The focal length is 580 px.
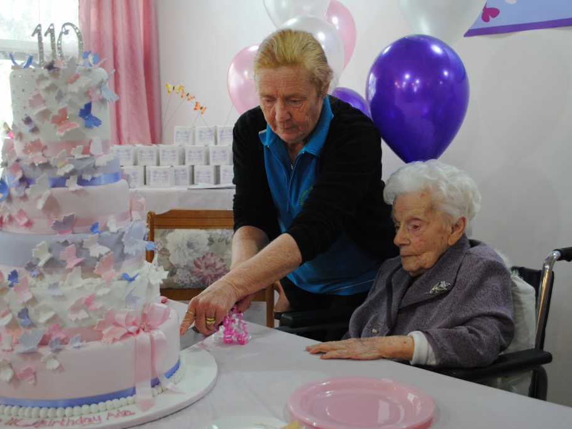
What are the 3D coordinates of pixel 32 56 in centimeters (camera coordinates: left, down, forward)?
(49, -31, 112)

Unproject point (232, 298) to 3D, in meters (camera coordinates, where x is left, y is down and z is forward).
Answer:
(0.13, 0.21, 1.43)

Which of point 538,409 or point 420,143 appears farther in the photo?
point 420,143

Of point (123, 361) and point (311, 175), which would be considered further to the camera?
point (311, 175)

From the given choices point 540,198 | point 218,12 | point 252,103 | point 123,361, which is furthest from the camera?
point 218,12

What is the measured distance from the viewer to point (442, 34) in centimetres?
243

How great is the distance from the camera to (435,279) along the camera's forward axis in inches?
64.8

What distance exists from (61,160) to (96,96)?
0.48 ft

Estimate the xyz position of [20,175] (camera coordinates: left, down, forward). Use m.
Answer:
(0.50, -0.07, 1.09)

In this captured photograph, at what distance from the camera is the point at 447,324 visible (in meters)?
1.49

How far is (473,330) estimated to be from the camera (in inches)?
56.4

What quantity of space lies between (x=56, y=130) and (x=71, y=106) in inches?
2.1

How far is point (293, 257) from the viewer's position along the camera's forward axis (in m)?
1.54

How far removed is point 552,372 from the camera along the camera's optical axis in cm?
261

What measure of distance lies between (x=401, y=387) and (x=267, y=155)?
91 centimetres

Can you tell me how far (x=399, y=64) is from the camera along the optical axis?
2.08m

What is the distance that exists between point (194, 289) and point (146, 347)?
1.77m

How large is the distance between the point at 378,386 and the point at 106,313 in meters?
0.55

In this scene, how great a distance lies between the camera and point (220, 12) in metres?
4.87

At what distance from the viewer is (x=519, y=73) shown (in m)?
2.63

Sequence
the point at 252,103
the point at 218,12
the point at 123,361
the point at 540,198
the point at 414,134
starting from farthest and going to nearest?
the point at 218,12 > the point at 252,103 > the point at 540,198 > the point at 414,134 > the point at 123,361

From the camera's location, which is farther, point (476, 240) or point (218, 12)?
point (218, 12)

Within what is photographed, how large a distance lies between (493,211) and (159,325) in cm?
204
